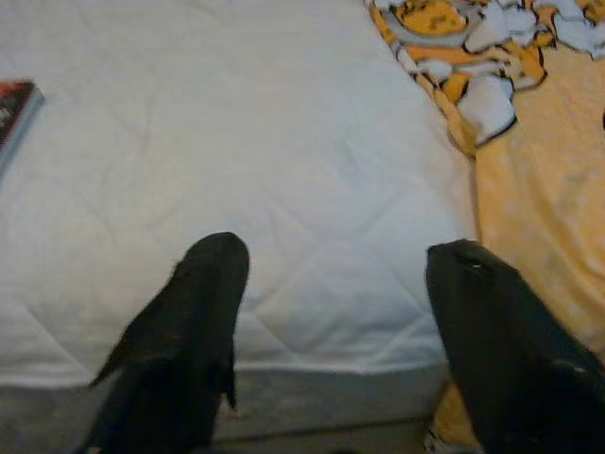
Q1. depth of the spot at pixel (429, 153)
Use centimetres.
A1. around 41.1 cm

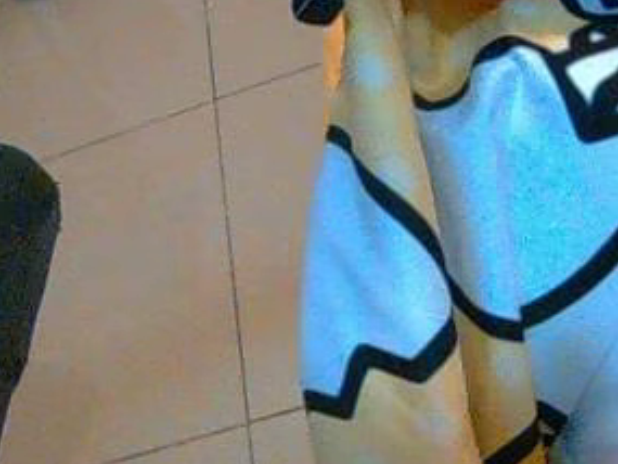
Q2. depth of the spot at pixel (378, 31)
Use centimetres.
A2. around 24.5 cm

